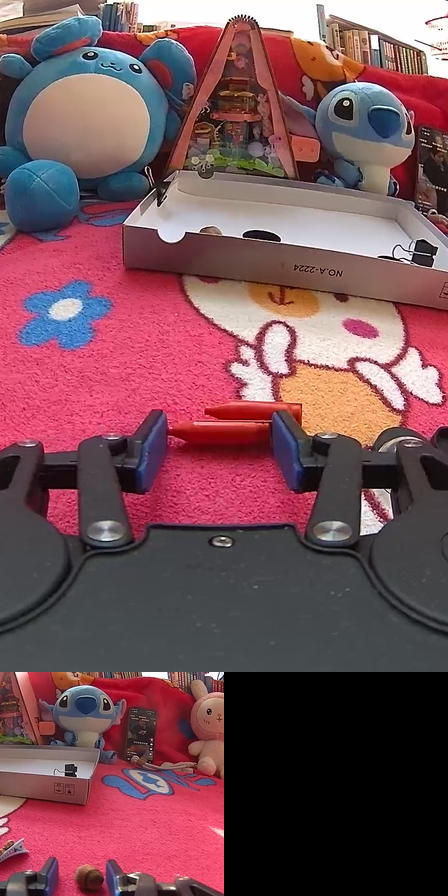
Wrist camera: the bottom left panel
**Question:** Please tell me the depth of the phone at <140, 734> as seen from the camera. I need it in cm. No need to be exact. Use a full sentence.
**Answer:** Seen from the camera, the phone at <140, 734> lies at a depth of 57 cm.

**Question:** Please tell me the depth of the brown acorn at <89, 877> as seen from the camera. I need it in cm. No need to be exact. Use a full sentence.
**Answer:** Seen from the camera, the brown acorn at <89, 877> lies at a depth of 14 cm.

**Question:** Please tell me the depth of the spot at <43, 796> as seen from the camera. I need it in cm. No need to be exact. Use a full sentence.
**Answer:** Seen from the camera, the spot at <43, 796> lies at a depth of 27 cm.

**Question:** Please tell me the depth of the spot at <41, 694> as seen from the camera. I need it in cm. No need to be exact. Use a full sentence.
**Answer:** Seen from the camera, the spot at <41, 694> lies at a depth of 55 cm.

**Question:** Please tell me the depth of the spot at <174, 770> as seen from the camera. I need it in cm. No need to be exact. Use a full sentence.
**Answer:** Seen from the camera, the spot at <174, 770> lies at a depth of 51 cm.

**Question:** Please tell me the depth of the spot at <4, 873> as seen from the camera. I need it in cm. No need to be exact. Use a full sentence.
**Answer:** Seen from the camera, the spot at <4, 873> lies at a depth of 15 cm.

